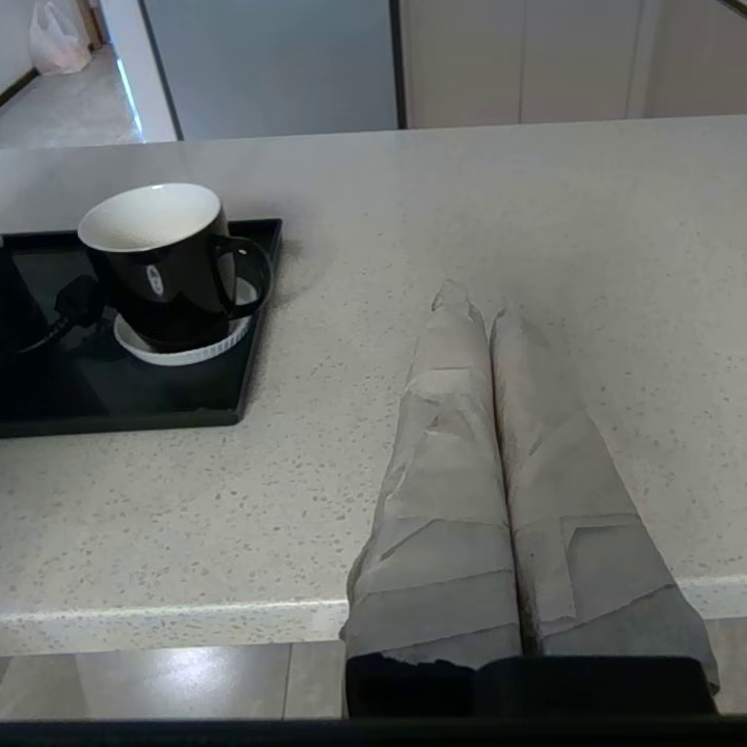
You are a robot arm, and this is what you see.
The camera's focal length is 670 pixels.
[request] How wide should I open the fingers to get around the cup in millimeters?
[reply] 92 mm
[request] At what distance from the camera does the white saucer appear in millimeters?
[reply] 443 mm
